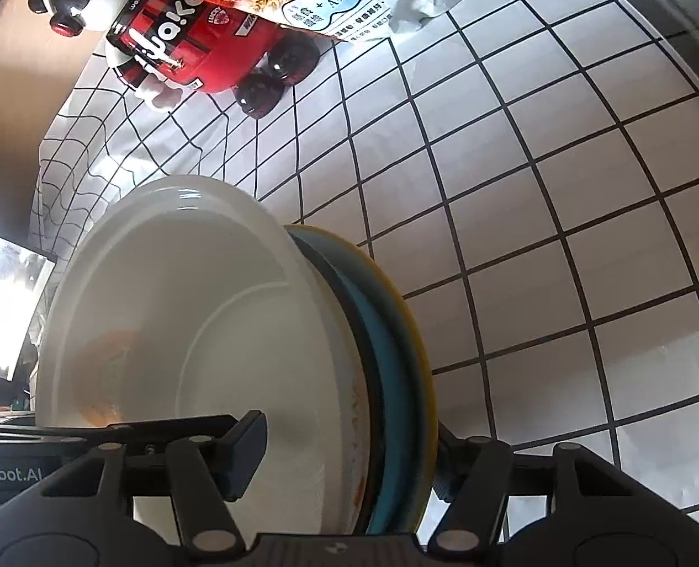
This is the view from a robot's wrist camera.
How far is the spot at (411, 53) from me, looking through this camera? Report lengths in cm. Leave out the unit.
24.5
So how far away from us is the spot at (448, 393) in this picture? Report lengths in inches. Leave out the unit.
6.8
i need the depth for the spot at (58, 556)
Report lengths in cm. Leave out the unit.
3.8
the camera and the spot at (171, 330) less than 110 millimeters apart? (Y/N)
N
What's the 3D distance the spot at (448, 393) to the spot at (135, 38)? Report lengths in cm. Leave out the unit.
31.6
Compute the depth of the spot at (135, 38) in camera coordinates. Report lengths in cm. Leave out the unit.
23.9
